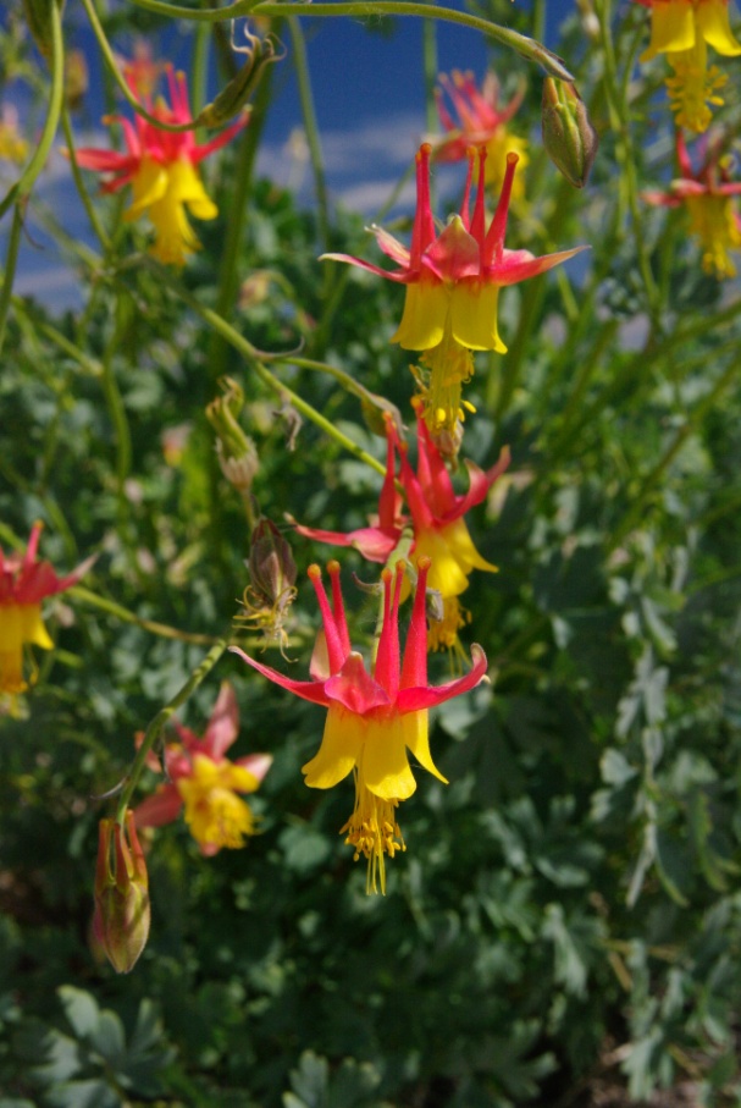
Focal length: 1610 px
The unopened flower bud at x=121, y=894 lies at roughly 23.6 cm from the camera.
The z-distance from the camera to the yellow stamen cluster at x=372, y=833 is 23.2 cm.
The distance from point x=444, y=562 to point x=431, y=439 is 2.0 cm.
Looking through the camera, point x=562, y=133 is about 23.7 cm away.
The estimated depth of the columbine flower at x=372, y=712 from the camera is 22.2 cm.
